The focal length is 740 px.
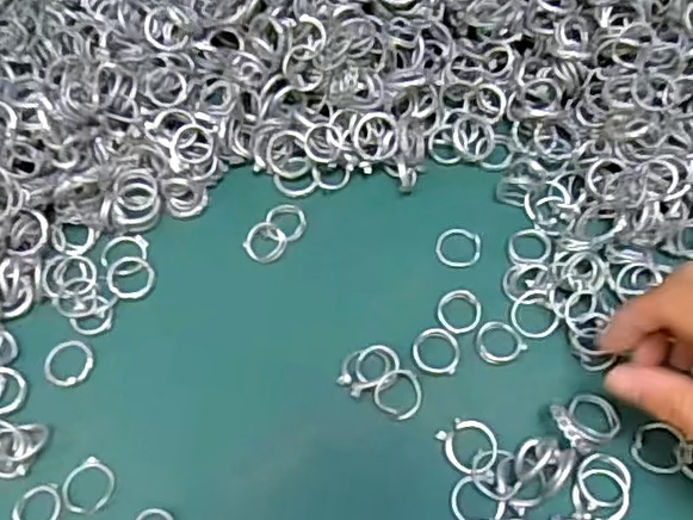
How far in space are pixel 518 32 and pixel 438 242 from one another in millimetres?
118

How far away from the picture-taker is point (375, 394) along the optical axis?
32.3 cm

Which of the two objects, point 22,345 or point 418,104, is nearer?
point 22,345

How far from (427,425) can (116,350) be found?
14.8cm

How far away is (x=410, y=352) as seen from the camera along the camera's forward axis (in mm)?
333

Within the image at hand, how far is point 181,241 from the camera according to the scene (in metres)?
0.368

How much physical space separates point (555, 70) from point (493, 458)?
0.193m

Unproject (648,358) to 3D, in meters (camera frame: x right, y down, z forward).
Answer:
(0.118, 0.039, 0.293)

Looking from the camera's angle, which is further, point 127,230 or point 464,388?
point 127,230

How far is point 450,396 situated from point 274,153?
15.4cm

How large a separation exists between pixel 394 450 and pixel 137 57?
235 mm

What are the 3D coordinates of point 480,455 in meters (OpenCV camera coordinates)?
(0.056, 0.082, 0.311)

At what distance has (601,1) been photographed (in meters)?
0.365

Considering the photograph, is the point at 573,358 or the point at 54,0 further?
the point at 54,0

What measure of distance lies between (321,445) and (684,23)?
0.258m

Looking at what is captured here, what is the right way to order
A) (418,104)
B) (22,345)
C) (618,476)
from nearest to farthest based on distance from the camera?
(618,476)
(22,345)
(418,104)

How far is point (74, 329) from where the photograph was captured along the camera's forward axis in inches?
13.67

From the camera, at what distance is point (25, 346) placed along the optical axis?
34.7cm

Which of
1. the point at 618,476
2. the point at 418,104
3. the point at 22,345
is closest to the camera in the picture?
the point at 618,476

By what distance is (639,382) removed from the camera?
0.901ft

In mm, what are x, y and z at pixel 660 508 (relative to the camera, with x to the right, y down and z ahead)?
(126, 100, 300)

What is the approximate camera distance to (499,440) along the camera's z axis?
1.030 ft

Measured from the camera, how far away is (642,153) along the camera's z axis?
35.3 centimetres
